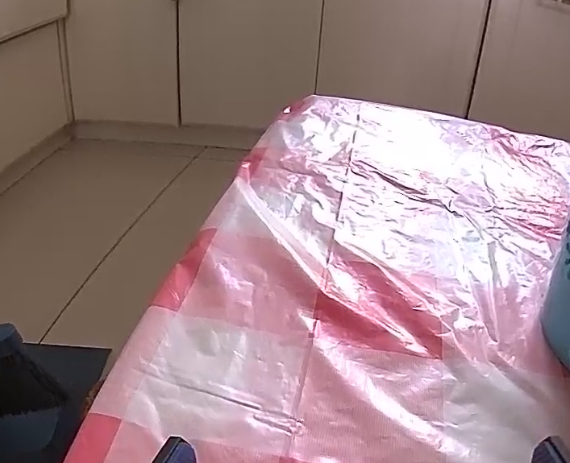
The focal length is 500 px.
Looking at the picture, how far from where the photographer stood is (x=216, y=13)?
44.80 inches

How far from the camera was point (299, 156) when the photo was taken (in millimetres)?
324

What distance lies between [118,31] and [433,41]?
2.627ft

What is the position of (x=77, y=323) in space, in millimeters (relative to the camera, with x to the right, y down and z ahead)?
(-366, 146, 804)

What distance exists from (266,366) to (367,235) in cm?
10.3

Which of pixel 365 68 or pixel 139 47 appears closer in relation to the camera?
pixel 365 68

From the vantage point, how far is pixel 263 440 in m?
0.151

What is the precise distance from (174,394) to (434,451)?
3.65 inches

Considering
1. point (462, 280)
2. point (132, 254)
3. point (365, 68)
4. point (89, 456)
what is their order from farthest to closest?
point (365, 68) → point (132, 254) → point (462, 280) → point (89, 456)

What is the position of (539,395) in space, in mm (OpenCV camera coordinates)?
(99, 62, 167)

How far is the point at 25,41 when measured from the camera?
1100 millimetres

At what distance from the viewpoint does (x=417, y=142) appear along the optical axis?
0.360 meters

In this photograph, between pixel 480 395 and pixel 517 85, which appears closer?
pixel 480 395

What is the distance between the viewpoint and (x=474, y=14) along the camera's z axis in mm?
981

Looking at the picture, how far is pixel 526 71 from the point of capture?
1003 millimetres

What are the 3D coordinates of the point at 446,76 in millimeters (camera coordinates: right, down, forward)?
(360, -373, 1076)

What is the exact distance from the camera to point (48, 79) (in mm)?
1247

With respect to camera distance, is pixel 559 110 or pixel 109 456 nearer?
pixel 109 456

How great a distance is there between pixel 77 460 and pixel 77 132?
146.4 centimetres

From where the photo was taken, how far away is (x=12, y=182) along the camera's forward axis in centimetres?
121.2

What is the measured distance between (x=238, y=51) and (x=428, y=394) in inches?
45.20

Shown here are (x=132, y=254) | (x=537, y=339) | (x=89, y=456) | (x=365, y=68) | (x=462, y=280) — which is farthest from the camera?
(x=365, y=68)

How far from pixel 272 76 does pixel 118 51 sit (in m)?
0.442
